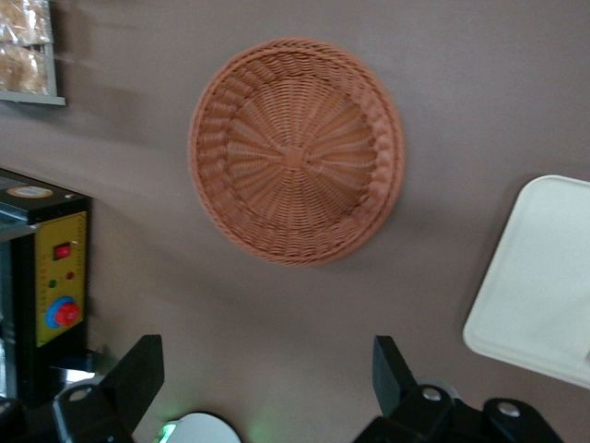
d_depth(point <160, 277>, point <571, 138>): 215mm
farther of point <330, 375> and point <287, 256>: point <330, 375>
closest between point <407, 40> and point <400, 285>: point <407, 40>
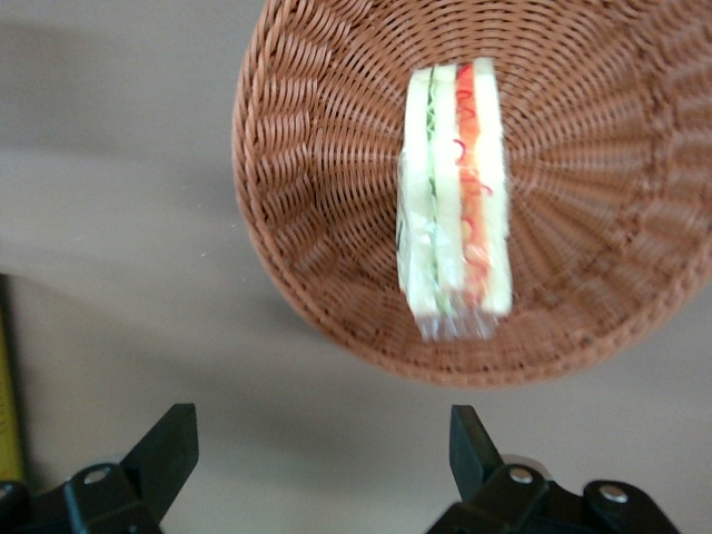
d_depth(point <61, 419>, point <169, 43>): 124mm
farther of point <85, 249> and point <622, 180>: point <85, 249>
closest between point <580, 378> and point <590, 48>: point <590, 48>
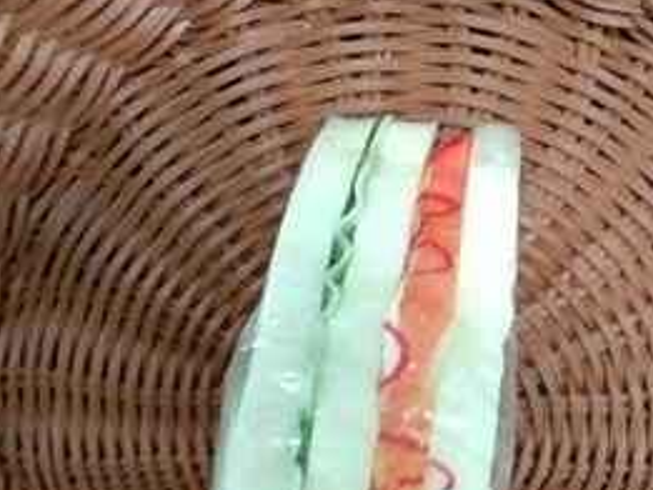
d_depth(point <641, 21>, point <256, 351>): 46mm
